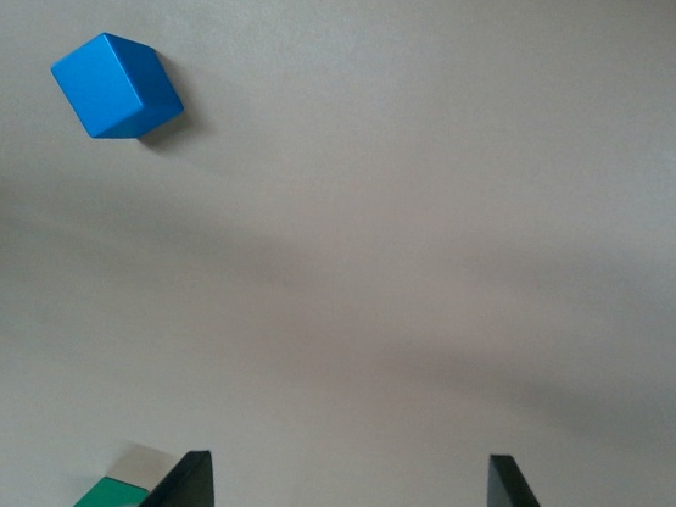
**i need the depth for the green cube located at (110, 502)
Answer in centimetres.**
45.4 centimetres

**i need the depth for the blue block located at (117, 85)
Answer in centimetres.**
30.7 centimetres

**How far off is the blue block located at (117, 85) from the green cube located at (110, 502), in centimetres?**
38.2 centimetres

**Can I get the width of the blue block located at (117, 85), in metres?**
0.069 metres

